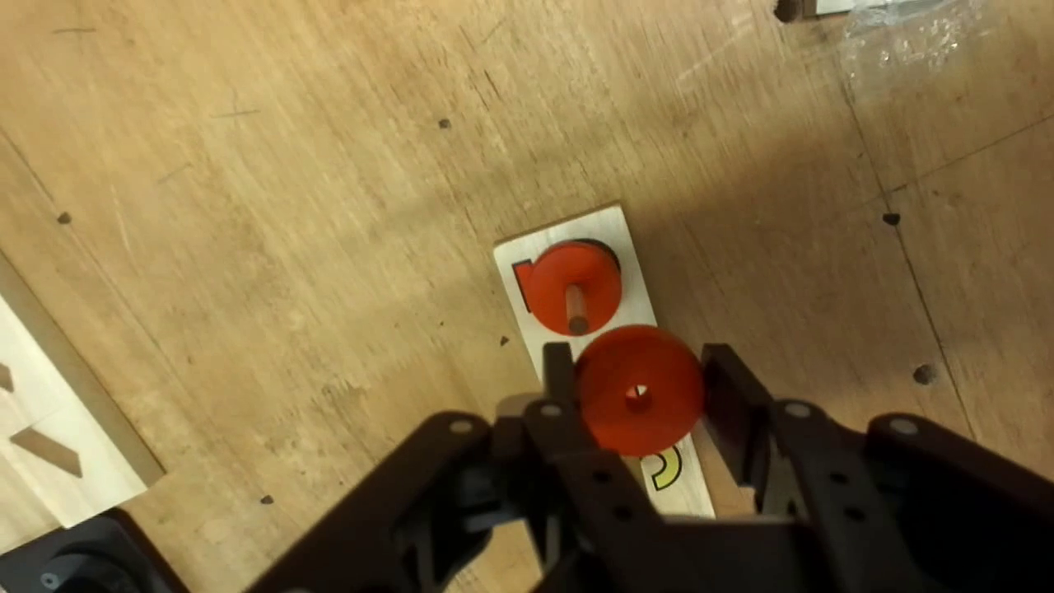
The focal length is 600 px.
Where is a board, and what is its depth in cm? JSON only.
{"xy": [675, 484], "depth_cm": 27.0}
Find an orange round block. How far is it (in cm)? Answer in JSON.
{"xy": [638, 373], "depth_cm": 16.4}
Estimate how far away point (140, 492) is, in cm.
29.6
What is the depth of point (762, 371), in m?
0.259
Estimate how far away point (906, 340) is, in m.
0.251
